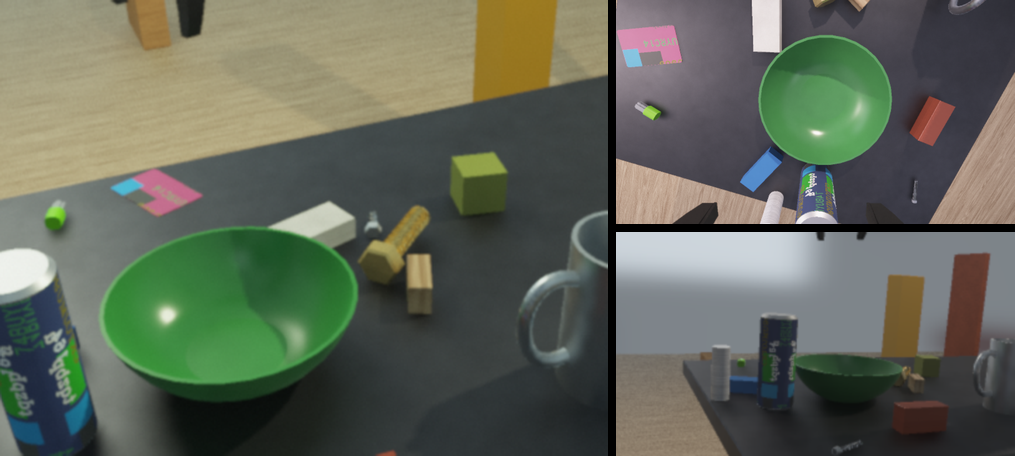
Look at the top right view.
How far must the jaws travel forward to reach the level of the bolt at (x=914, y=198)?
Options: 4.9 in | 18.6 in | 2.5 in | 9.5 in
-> 9.5 in
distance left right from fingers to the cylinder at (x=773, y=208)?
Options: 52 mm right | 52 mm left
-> 52 mm left
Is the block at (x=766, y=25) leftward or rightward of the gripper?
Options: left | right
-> left
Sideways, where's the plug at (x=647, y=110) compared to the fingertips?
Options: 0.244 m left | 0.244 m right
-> 0.244 m left
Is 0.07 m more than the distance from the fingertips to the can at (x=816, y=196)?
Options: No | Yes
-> No
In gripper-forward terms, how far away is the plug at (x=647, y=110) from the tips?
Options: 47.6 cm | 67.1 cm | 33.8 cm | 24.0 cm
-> 24.0 cm
